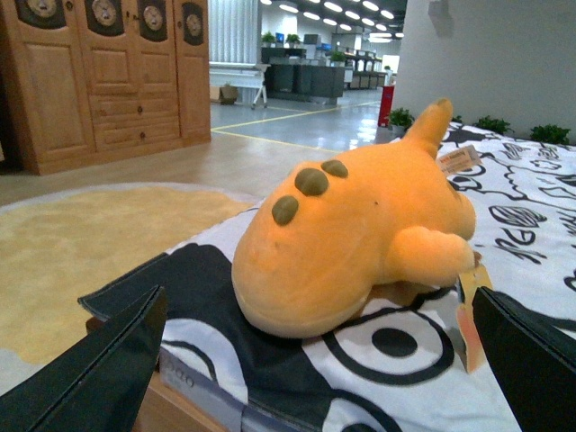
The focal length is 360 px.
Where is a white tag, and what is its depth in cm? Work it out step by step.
Pixel: (464, 157)
Endpoints: (454, 150), (462, 170)
Apparent span = sqrt((462 - 454)^2 + (170 - 150)^2) = 22 px
Actual span ≈ 2.0 cm
Distance from the camera = focal length * actual span / apparent span = 360 * 2.0 / 22 = 32.7 cm
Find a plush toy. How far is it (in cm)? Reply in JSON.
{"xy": [356, 220], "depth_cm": 25.1}
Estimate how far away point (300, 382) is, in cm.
25.2
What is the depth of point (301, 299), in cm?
23.5
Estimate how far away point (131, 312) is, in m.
0.088
